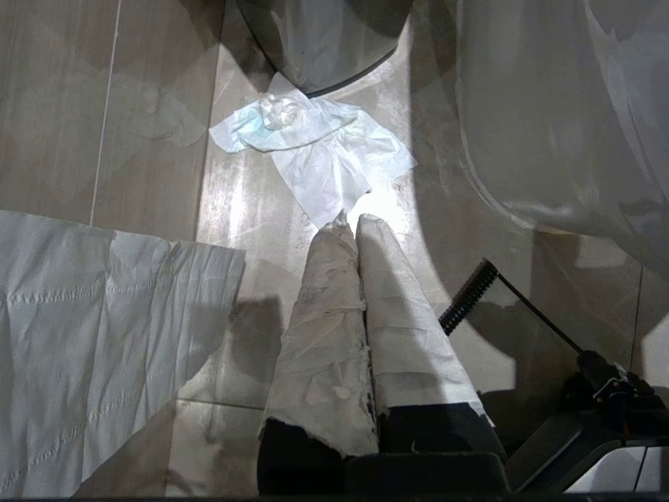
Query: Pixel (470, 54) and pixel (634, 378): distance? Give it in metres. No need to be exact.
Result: 0.45 m.
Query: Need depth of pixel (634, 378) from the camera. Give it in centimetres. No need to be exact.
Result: 56 cm.
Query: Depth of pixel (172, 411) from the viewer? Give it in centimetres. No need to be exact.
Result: 62 cm.
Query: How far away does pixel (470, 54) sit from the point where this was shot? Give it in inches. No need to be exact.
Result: 23 in.
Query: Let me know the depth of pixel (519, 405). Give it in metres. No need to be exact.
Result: 0.65 m.
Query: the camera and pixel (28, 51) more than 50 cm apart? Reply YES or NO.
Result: NO.
